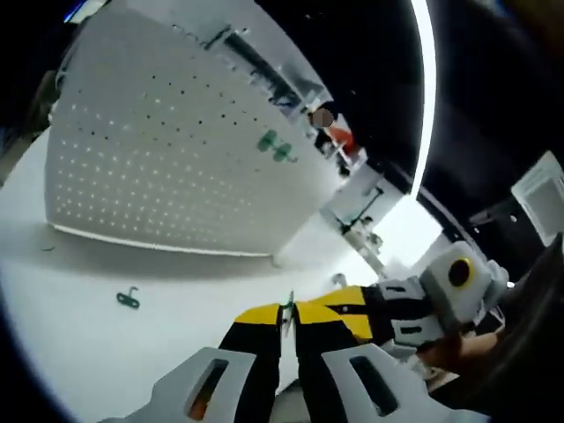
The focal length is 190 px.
600 millimeters — is the point at 132,219 closer than that to the camera? (yes/no) Yes
How far back from the lens is the point at 403,219? ~4544 millimeters
The point at 196,324: how much farther than the point at 382,285? ~135 millimeters
